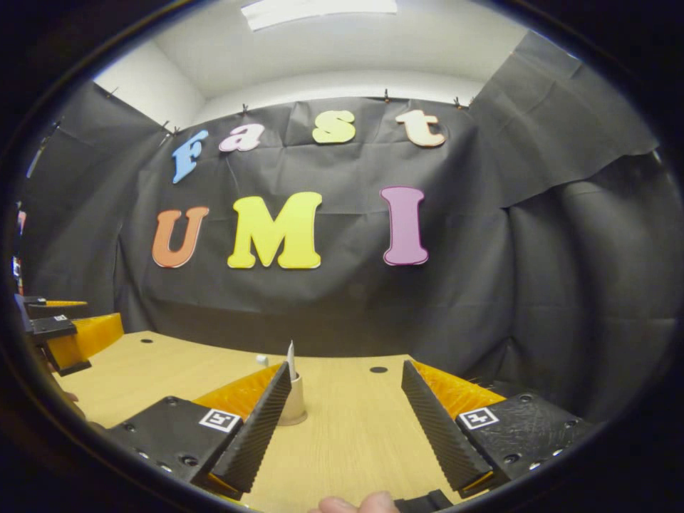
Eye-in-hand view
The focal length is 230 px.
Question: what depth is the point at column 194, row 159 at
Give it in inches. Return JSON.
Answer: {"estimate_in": 36.6}

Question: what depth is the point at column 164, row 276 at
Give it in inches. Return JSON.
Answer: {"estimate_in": 31.3}

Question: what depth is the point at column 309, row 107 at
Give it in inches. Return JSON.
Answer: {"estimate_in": 36.5}

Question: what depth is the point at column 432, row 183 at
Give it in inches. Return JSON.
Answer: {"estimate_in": 29.4}

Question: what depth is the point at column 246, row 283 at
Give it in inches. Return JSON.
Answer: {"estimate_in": 30.2}

